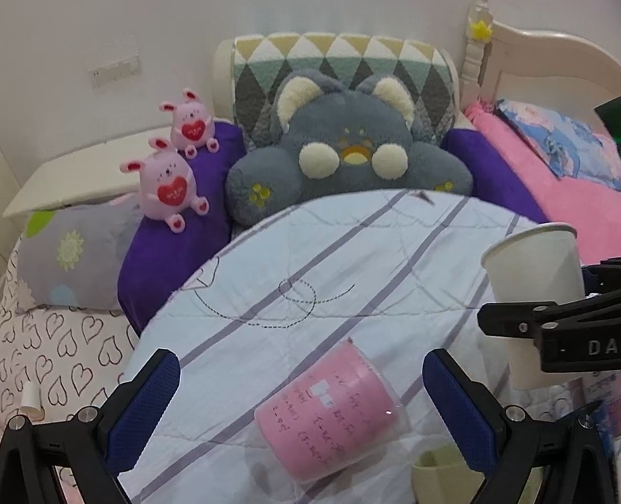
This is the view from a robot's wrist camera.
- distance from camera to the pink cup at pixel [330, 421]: 13 centimetres
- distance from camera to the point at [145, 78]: 81 centimetres
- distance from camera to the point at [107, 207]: 71 centimetres
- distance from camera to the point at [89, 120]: 89 centimetres
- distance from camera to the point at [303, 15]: 71 centimetres
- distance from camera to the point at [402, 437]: 16 centimetres
